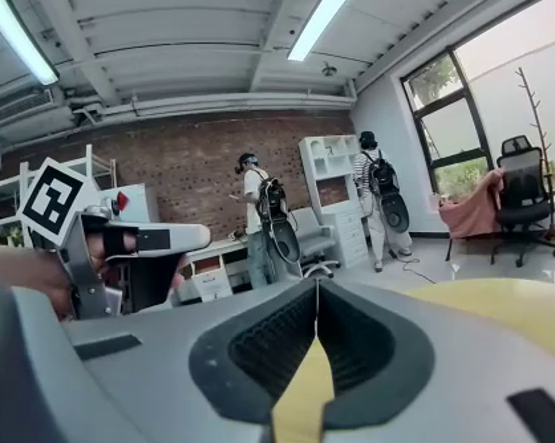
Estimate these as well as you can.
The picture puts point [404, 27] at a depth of 1.48 m.
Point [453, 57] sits 1.42 m from the camera.
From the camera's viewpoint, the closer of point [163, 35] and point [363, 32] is point [163, 35].
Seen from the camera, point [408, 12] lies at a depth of 1.23 m.
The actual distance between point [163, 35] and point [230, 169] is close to 1.85 m.
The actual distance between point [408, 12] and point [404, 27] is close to 0.28 m.
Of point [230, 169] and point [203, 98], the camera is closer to point [203, 98].
